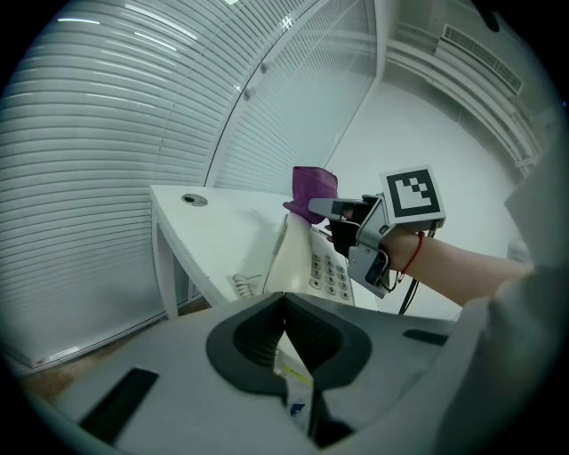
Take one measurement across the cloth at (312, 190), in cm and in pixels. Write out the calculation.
Physical size ~ 10.0 cm
Opposite edges: (305, 220), (318, 167)
Size in the image = sqrt((318 - 305)**2 + (220 - 167)**2) = 55 px
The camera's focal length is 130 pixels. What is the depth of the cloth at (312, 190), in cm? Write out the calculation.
Distance from the camera = focal length * physical size / size in the image = 130 * 10.0 / 55 = 23.6 cm
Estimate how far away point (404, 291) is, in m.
0.997
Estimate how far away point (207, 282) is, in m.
0.159
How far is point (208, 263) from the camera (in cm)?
17.7
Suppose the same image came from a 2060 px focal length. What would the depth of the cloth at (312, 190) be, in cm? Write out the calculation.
Distance from the camera = focal length * physical size / size in the image = 2060 * 10.0 / 55 = 374.5 cm
